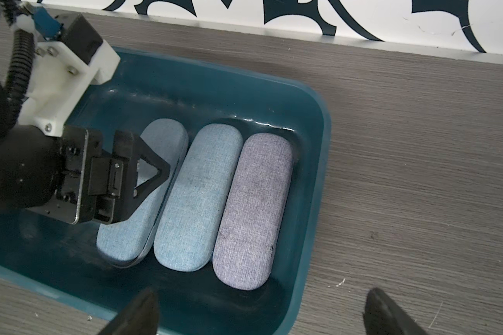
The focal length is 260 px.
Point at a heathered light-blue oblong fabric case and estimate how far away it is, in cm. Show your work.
Position in the image: (192, 212)
Endpoints: (171, 189), (224, 204)
Apparent size = √((224 − 171)² + (204 − 189)²) = 55 px
Real size ≈ 6.0 cm
Depth = focal length × real size / apparent size = 260 × 6.0 / 55 = 28.4 cm
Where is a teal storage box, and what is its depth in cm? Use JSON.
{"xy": [230, 318], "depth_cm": 25.1}
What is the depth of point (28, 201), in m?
0.168
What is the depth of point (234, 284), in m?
0.246
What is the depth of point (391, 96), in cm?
36.1
